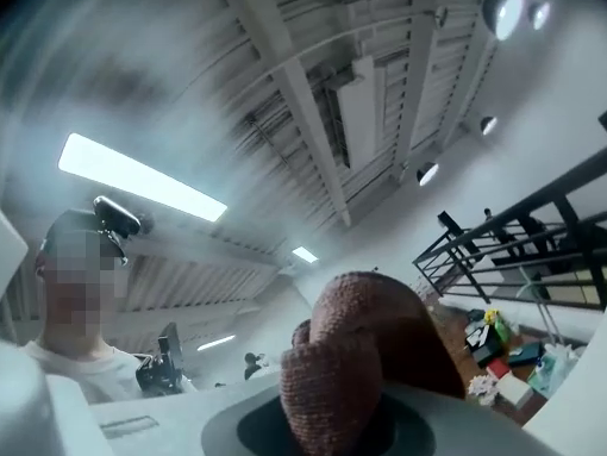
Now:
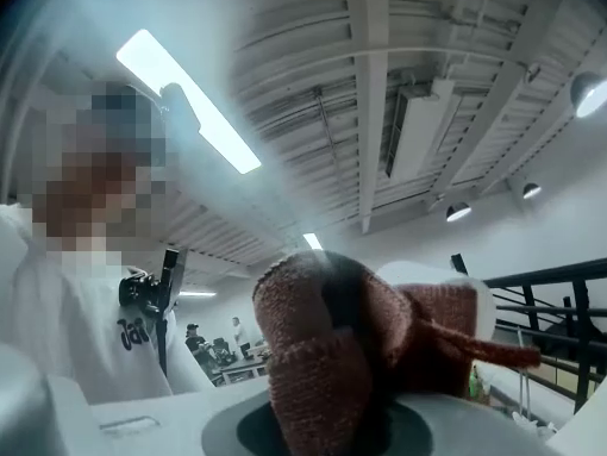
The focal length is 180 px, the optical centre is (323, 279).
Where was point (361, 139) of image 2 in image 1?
[309, 144]
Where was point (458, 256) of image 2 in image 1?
[444, 214]
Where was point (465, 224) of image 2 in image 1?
[439, 181]
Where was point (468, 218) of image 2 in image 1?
[439, 174]
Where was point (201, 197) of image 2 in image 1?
[186, 254]
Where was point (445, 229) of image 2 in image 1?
[422, 193]
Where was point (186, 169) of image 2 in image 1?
[163, 236]
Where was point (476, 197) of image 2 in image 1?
[440, 151]
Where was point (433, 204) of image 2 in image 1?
[401, 174]
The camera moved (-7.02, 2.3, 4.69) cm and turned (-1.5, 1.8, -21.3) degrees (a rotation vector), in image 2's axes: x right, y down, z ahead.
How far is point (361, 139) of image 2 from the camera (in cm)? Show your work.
In image 1: (309, 144)
Lens distortion: too large to triangulate
Estimated depth ≈ 179.7 cm
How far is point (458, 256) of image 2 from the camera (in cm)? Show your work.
In image 1: (444, 214)
Lens distortion: too large to triangulate
Estimated depth ≈ 300.8 cm
